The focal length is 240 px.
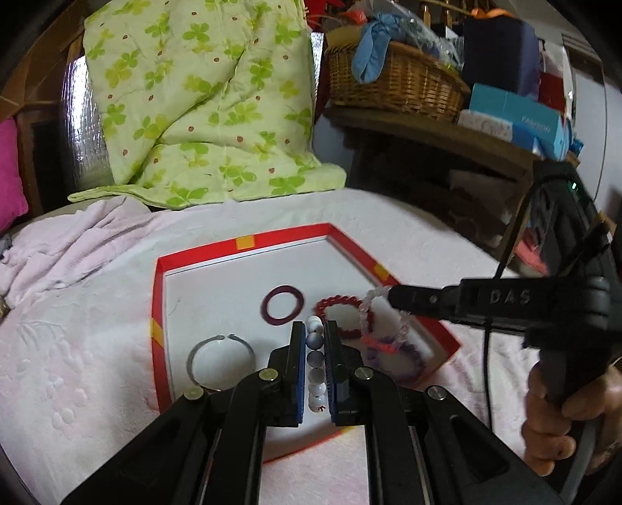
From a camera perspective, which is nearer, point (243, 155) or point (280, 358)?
point (280, 358)

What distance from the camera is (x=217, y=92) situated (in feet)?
1.938

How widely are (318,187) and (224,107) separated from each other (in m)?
0.429

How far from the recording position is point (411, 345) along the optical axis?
0.219m

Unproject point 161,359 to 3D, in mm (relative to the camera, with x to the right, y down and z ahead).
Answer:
(-133, 82, 170)

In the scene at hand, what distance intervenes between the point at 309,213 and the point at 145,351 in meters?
0.394

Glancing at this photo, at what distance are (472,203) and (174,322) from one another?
0.838 m

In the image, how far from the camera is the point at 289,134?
0.713 m

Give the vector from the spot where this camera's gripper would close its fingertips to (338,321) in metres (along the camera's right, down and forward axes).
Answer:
(0.030, 0.023, 0.114)

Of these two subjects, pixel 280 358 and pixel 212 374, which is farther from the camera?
pixel 212 374

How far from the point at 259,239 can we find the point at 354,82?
22.34 inches

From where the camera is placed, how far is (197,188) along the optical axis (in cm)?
53.6

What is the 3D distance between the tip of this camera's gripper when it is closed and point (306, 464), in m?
0.111

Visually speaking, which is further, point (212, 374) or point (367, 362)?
point (367, 362)

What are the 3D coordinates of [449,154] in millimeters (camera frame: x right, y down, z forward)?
(523, -422, 714)

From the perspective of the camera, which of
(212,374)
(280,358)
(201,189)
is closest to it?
(280,358)

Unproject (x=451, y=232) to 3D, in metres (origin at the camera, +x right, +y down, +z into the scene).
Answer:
(0.339, -0.083, 0.500)

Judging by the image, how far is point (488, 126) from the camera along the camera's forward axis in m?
0.440

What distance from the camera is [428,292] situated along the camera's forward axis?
141mm

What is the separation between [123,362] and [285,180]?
0.537m

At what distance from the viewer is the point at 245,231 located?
40.5 cm

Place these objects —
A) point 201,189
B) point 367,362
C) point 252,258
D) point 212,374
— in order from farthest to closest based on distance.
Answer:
point 201,189
point 252,258
point 367,362
point 212,374

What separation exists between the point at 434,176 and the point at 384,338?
2.681 ft

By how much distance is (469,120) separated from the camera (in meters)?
0.486

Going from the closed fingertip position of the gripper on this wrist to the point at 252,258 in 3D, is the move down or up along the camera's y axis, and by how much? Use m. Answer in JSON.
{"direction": "up", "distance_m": 0.046}

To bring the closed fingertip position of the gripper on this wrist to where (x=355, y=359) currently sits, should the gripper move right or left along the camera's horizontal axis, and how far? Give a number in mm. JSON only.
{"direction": "right", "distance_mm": 18}

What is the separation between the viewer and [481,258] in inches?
16.19
